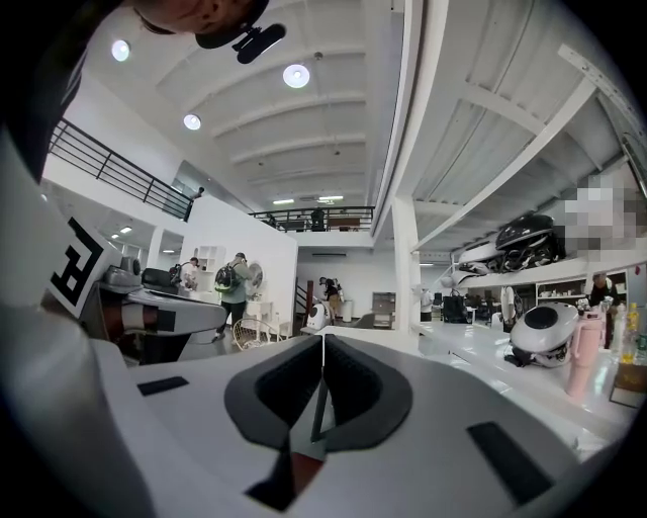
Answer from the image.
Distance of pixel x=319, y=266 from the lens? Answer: 5.4m
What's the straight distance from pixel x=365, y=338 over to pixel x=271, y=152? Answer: 6.3m
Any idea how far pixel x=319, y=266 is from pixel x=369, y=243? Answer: 2.0m
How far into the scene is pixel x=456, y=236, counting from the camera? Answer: 1.1m
